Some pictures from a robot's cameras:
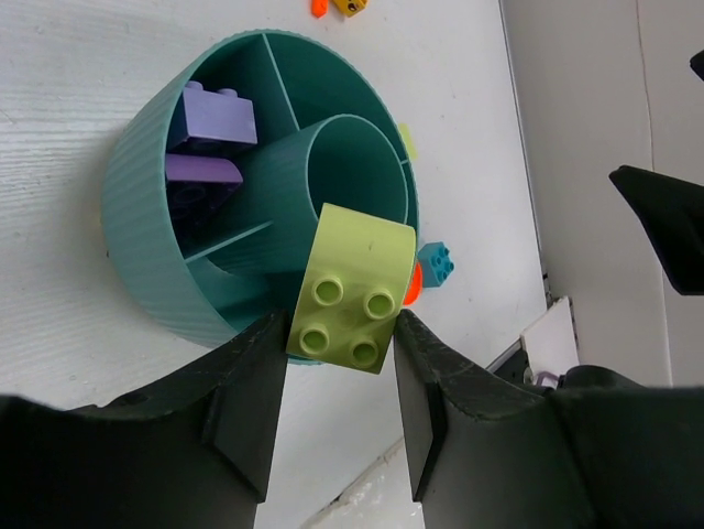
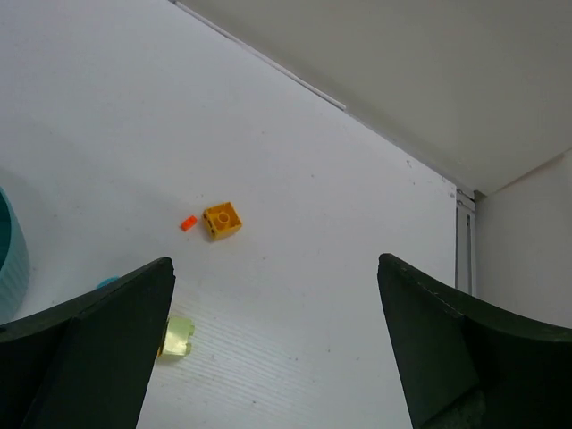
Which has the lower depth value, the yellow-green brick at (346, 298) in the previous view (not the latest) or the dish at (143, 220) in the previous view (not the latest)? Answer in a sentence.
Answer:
The yellow-green brick is in front.
